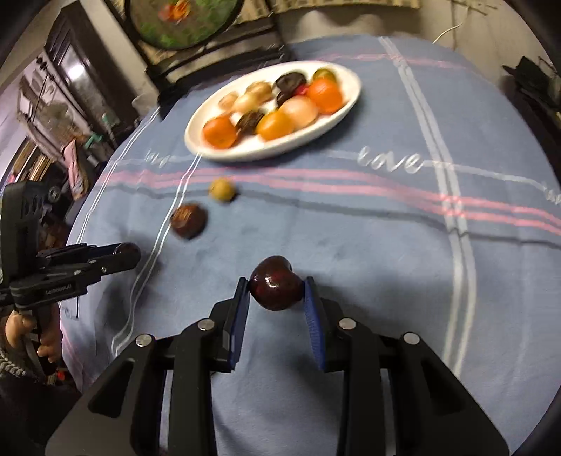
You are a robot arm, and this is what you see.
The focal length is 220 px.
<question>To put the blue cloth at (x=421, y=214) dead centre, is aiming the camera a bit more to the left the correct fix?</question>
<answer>No.</answer>
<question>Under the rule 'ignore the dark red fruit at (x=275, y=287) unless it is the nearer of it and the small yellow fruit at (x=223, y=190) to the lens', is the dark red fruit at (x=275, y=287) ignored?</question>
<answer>No.</answer>
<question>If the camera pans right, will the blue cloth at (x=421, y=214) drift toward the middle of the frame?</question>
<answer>Yes.</answer>
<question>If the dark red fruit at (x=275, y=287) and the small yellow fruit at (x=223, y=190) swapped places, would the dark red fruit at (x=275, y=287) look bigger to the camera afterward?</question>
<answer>No.</answer>
